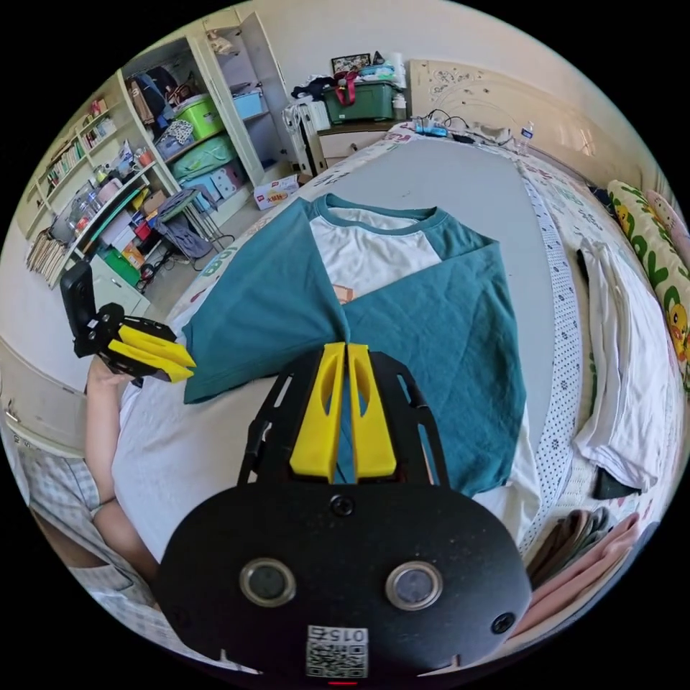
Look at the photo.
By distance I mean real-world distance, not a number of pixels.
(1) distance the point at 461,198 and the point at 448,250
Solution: The distance is about 268 millimeters.
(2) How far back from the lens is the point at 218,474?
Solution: It's roughly 191 millimeters from the lens.
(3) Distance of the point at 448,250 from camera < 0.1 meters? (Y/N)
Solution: N
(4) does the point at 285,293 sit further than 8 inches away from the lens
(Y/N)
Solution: Y
